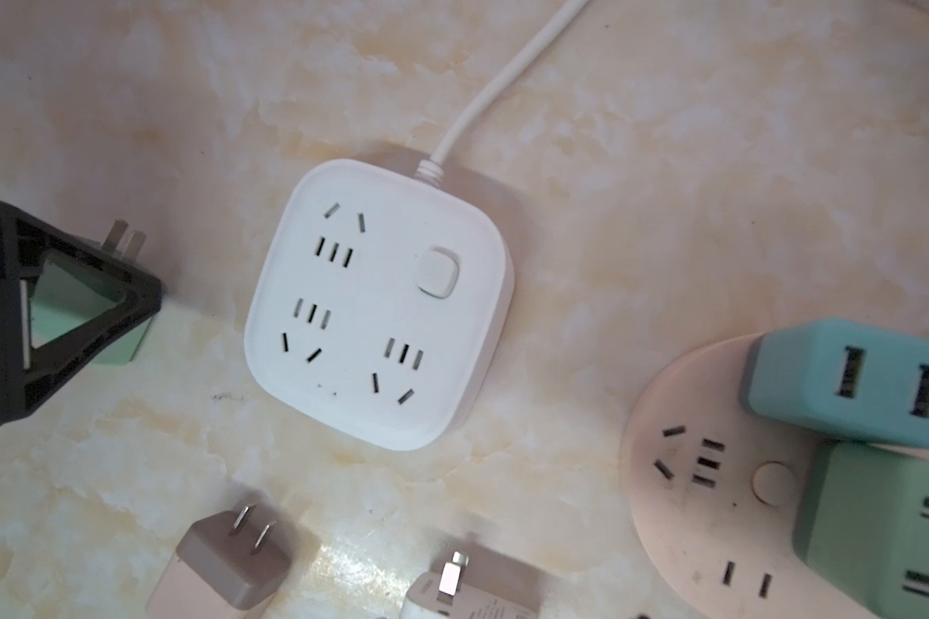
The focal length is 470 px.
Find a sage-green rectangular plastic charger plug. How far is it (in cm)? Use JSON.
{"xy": [900, 516], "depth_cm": 11.9}
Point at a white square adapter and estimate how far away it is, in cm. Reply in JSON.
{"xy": [384, 288], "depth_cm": 18.7}
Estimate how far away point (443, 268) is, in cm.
18.0
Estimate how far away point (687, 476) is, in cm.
17.0
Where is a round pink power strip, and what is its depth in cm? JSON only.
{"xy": [712, 464], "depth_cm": 17.0}
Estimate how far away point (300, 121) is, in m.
0.226
